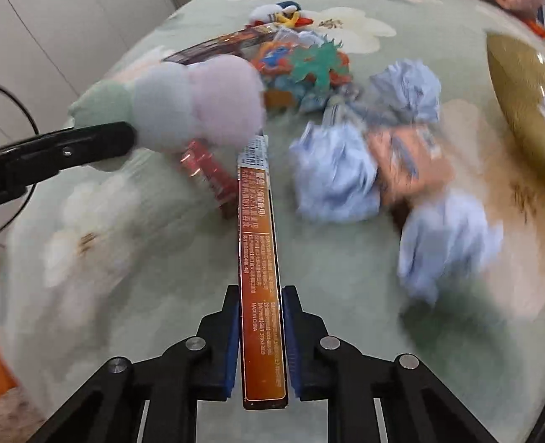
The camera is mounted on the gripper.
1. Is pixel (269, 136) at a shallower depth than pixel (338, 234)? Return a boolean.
false
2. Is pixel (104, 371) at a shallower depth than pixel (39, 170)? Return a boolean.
true
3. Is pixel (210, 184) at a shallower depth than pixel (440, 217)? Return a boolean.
false
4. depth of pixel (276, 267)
around 4.5 in
